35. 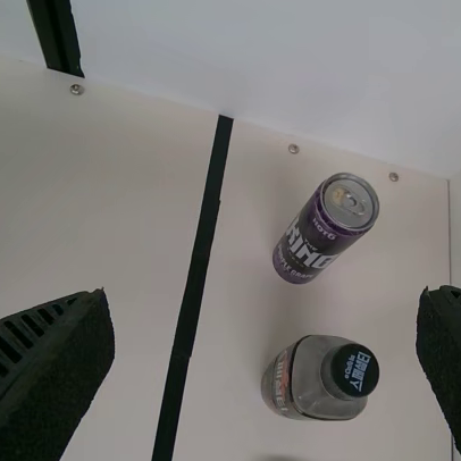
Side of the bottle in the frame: right.
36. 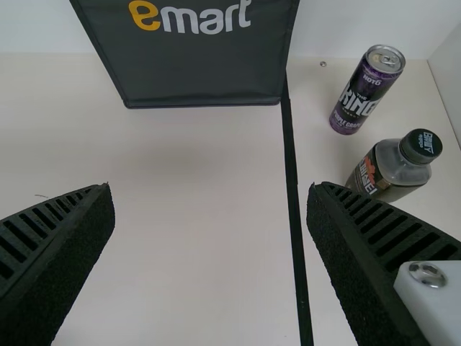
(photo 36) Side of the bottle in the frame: right.
